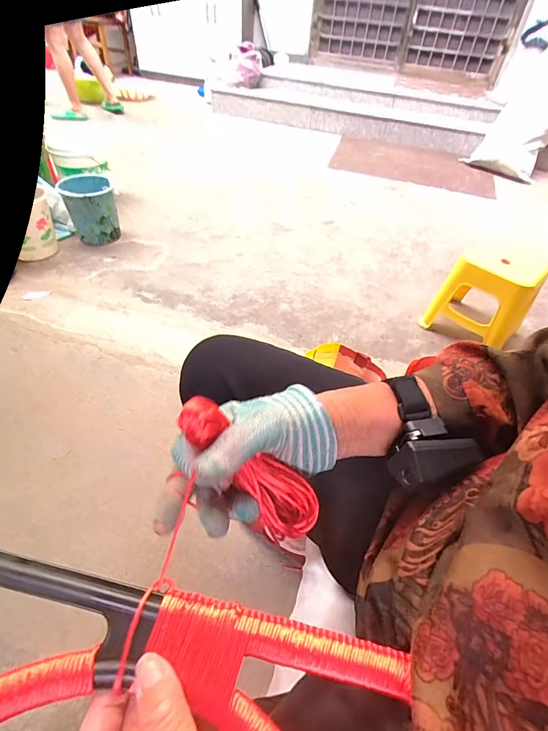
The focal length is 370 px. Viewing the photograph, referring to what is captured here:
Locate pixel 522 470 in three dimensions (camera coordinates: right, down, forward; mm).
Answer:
(137, 58, 203)

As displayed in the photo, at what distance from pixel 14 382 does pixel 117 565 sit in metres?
0.61

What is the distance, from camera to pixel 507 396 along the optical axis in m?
0.31

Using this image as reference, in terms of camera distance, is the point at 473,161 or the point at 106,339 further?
the point at 473,161

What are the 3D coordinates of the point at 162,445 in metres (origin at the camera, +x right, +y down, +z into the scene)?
(-0.272, 0.197, 0.899)

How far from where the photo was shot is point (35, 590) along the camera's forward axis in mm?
211

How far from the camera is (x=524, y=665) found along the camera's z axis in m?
0.16

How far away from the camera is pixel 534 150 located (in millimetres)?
2054

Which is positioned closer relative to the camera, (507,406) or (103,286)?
(507,406)

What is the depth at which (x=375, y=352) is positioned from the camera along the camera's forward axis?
1.24 meters

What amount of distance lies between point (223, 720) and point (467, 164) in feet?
9.32

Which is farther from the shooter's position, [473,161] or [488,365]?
[473,161]

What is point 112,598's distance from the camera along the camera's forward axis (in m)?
0.22

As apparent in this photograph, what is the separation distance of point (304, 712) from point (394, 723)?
0.06m

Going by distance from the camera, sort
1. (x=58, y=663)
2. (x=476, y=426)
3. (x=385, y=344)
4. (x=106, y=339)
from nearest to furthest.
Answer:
(x=58, y=663), (x=476, y=426), (x=106, y=339), (x=385, y=344)

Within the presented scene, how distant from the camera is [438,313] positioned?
1.26m

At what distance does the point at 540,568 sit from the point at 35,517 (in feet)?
2.88

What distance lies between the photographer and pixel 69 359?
1.08 m

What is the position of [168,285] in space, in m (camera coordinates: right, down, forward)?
(-0.409, -0.310, 1.428)

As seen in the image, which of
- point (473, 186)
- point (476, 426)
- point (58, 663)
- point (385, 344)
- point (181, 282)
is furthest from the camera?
point (473, 186)

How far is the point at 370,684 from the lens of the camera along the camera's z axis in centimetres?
22.1

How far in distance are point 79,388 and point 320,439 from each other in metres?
0.92

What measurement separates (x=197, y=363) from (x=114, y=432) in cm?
57.0
